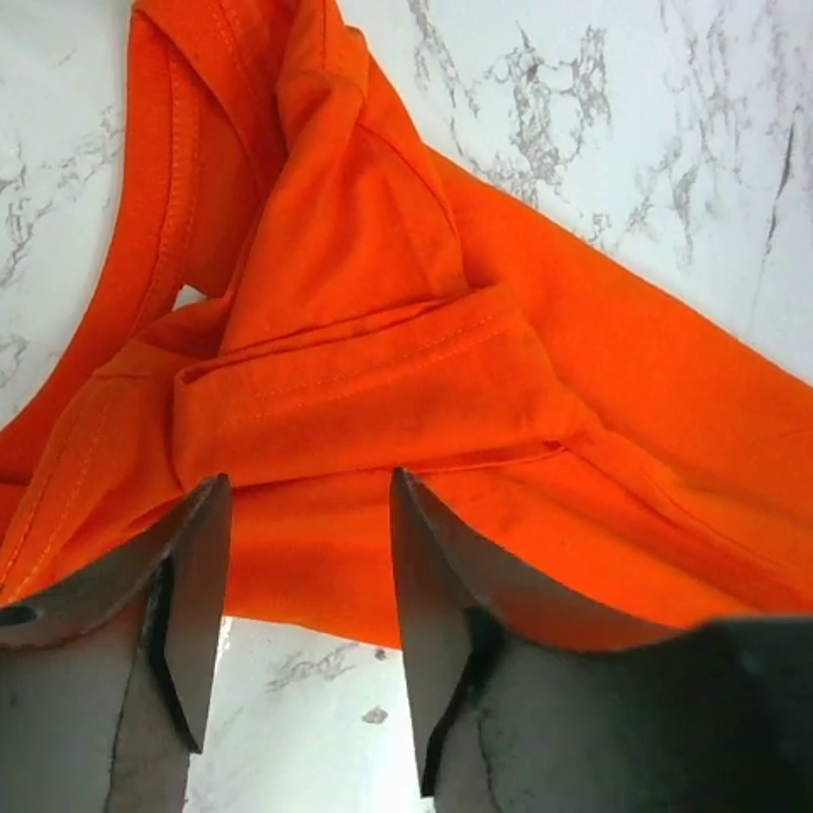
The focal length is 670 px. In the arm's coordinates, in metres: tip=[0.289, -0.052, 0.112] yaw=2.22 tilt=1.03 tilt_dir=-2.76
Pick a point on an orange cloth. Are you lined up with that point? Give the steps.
Orange cloth: pixel (400, 317)
Going straight down, the gripper lands at: (200, 484)
Error right in the picture ≈ 0.073 m
Error up in the picture ≈ 0.063 m
Picture right, in the arm's axes = (cos(yaw), sin(yaw)) = (cos(2.22), sin(2.22)) = (-0.605, 0.797)
Picture up, in the arm's axes = (-sin(yaw), cos(yaw)) = (-0.797, -0.605)
Move = error right * picture right + error up * picture up = 0.073 * (-0.605, 0.797) + 0.063 * (-0.797, -0.605) = (-0.094, 0.020) m
Target = tip + move = (0.289, -0.052) + (-0.094, 0.020) = (0.195, -0.032) m
Distance to move = sqrt((-0.094)^2 + 0.020^2) = 0.096 m
Lined up (within 0.02 m)? 0.096 >= 0.02, so no
